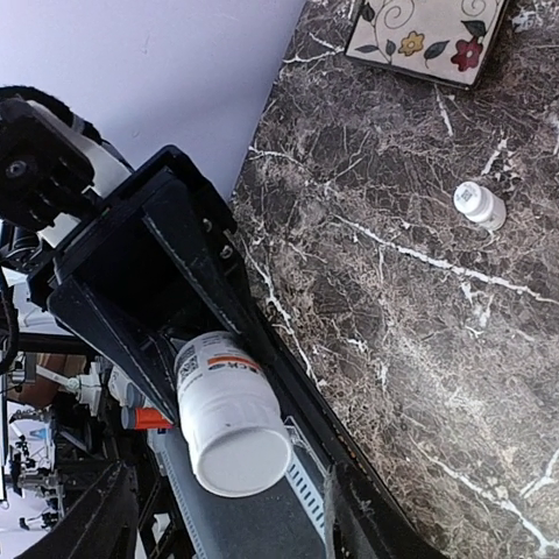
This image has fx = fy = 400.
Query: Choose left or right: which side of the bottle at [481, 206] is the hand on in the photo?
(a) left
(b) right
Result: (a)
Query: Tell me: left or right, which way does the flowered tile have to move in this photo to be in line with the gripper?
(a) right
(b) left
Result: (b)
Query: If we drive the gripper forward 8 in, do the fingertips go past the point where they'd be even with the flowered tile?
(a) Yes
(b) No
Result: (b)
Query: If the gripper moves 3.1 in forward, will its fingertips undershoot the bottle?
(a) No
(b) Yes
Result: (b)
